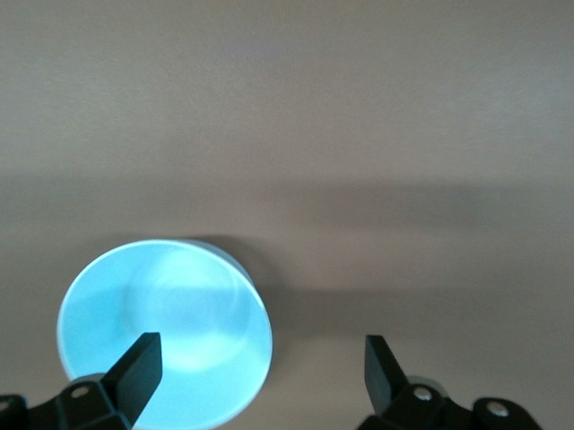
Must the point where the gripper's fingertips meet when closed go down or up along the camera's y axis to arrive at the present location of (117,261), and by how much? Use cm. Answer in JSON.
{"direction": "up", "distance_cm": 3.4}

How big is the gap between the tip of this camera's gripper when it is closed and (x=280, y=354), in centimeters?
8.2

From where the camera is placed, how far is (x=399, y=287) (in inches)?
9.03

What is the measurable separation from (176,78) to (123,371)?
0.530 ft

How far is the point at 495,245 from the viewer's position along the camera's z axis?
0.22 metres

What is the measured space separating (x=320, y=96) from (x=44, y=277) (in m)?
0.21

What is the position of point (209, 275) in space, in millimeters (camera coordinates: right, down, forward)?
(-52, 38, 226)

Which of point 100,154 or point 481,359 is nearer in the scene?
point 100,154

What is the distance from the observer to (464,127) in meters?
0.21

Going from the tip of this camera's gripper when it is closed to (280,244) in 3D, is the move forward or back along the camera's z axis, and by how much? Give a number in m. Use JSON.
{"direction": "forward", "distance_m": 0.060}

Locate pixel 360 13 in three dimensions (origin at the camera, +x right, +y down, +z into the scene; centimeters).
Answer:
(4.1, -11.7, 19.9)

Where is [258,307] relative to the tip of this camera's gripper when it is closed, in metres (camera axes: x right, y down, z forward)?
(-0.009, -0.001, 0.059)

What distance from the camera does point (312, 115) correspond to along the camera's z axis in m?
0.21

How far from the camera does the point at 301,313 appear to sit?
0.23 metres

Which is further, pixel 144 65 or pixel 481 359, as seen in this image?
pixel 481 359

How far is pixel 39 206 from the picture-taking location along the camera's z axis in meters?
0.22

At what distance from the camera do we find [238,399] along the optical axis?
21.1cm

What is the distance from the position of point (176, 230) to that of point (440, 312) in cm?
18.3

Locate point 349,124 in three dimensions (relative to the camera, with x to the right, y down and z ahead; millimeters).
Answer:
(36, -56, 211)

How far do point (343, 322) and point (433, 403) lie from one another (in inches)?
5.31

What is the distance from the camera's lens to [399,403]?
0.10 m

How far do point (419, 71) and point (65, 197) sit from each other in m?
0.23

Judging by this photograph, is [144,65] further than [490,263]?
No

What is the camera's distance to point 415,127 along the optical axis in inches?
8.31

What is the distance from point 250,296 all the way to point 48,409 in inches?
5.22
